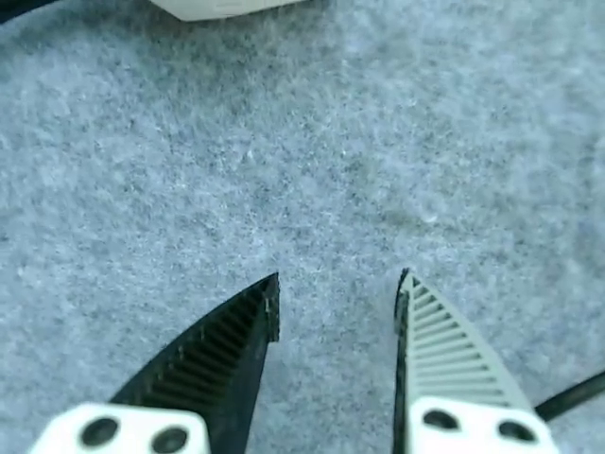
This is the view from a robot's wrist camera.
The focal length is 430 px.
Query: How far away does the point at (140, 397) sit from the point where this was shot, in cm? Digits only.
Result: 8.2
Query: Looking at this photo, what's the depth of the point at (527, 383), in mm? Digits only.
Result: 137
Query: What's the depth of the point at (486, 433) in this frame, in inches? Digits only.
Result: 2.8
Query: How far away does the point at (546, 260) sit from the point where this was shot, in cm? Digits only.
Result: 12.8
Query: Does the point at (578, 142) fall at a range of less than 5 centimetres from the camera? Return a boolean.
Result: False
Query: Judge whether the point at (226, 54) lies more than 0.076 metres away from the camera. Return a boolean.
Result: True
